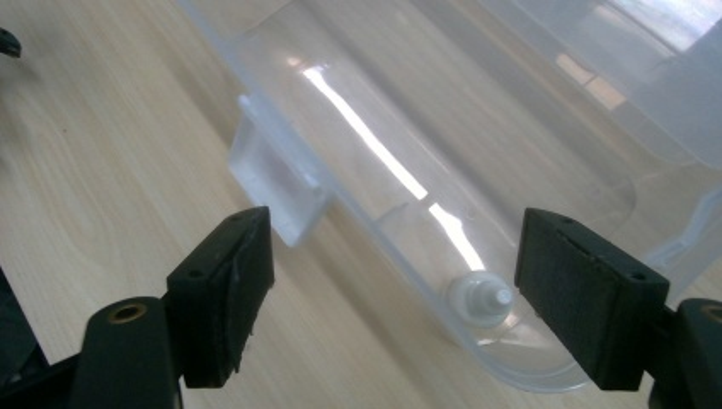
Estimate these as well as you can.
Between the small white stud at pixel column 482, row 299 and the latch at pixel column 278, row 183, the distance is 153 millimetres.
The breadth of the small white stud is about 40 millimetres.
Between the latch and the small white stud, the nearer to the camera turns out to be the latch.
